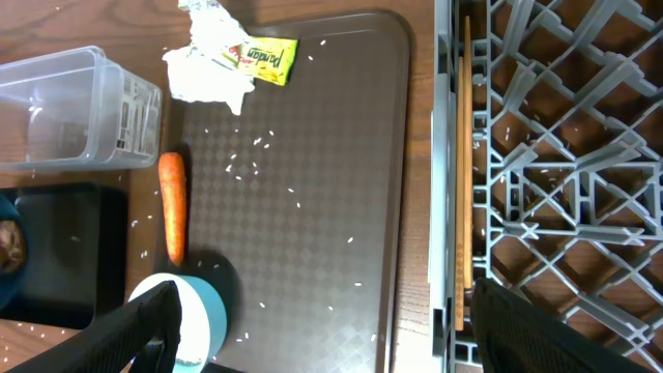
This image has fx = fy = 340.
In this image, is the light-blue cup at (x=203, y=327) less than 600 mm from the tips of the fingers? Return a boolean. true
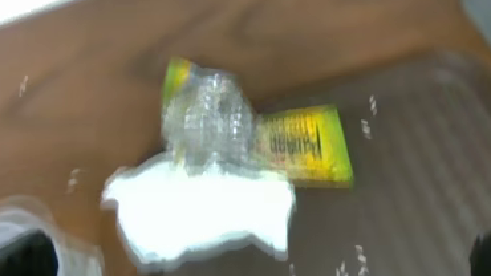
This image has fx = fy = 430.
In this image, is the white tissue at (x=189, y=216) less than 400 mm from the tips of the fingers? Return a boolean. true
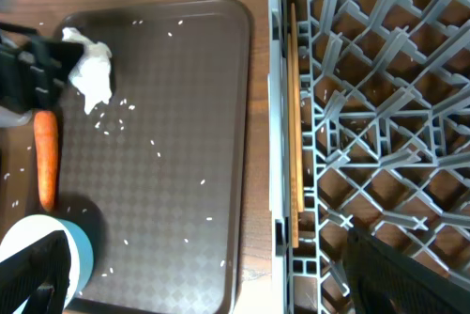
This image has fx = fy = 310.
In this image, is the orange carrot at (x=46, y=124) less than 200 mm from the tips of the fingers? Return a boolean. false
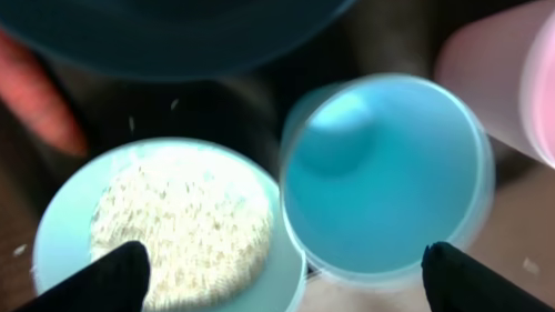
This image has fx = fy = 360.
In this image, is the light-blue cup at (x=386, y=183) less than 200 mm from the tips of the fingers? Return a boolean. true
